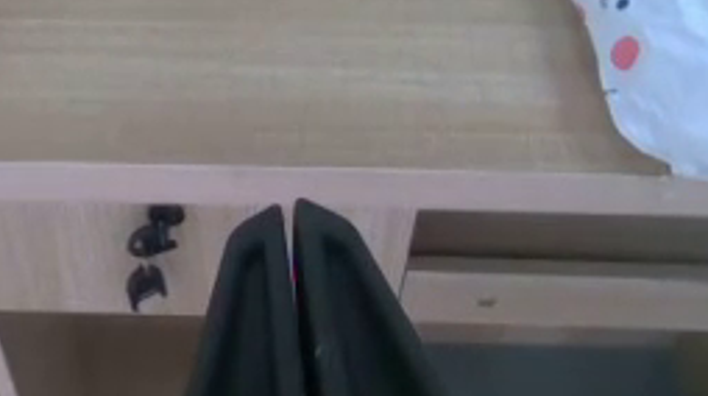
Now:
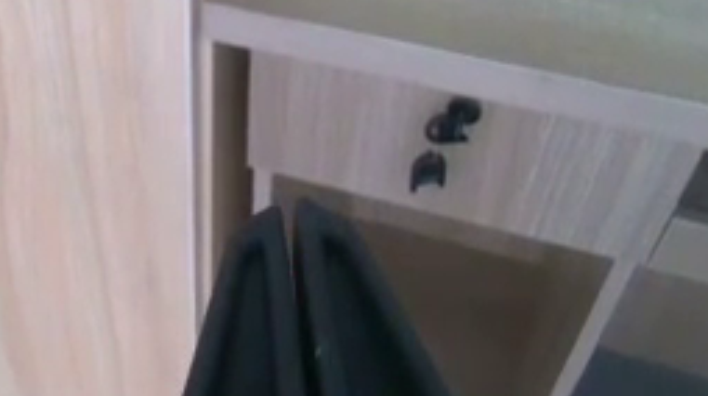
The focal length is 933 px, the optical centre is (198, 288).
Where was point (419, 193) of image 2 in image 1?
[144, 306]
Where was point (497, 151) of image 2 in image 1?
[215, 245]
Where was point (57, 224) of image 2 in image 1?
out of view
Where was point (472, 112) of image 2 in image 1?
[174, 216]
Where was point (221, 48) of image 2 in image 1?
out of view
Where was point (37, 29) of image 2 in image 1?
out of view
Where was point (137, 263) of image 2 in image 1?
out of view
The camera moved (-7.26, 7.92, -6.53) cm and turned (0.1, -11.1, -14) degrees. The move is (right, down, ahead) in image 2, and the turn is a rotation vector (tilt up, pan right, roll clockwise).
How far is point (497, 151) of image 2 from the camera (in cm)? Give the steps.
Same point in image 1: (215, 245)
Lens distortion: small
Corrected for the turn = (215, 245) rotated by (-0.1, 11.1, 14) degrees = (407, 274)
Parallax in y = 274 - 151 = 123 px
Pixels from centre = 274 - 288 = -14 px
Depth = (focal length × move down - pixels from centre × move ahead) / parallax = (933 × 7.92 - (-14) × (-6.53)) / 123 = (7389.36 - 91.42) / 123 = 7297.94 / 123 = 59.3 cm
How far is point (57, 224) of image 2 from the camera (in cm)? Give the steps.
Same point in image 1: out of view, so can't triangulate
Depth by eye ≈ 78.0 cm
